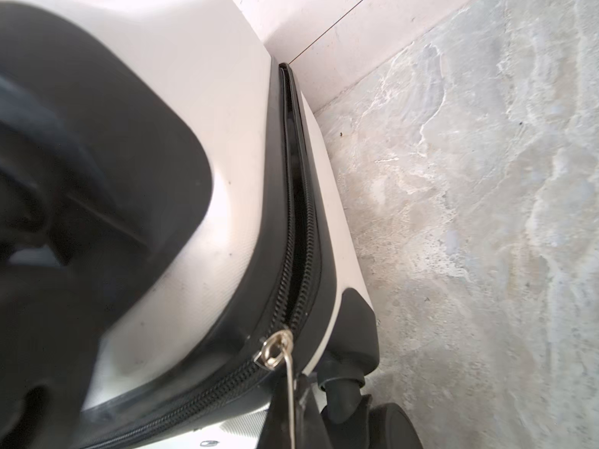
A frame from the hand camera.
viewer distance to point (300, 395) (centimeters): 8
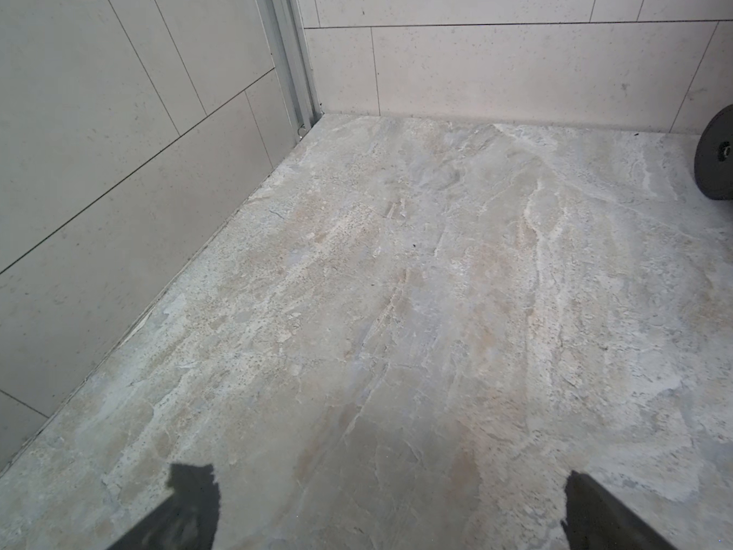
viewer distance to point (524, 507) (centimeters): 15
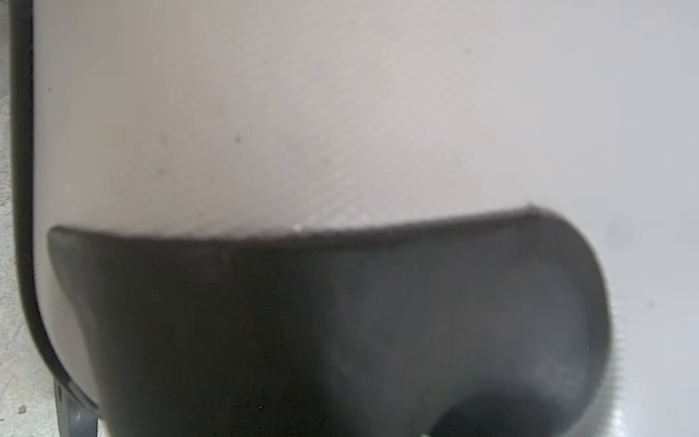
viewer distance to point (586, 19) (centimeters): 7
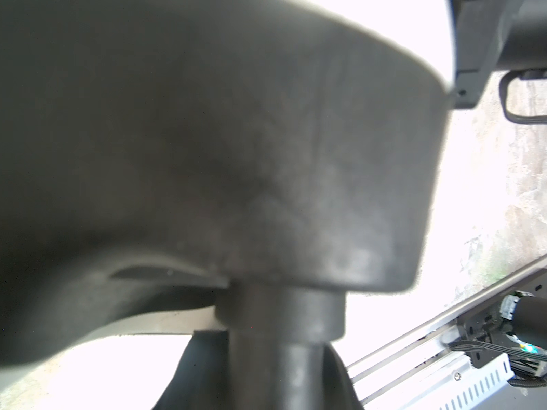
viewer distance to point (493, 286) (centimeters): 37
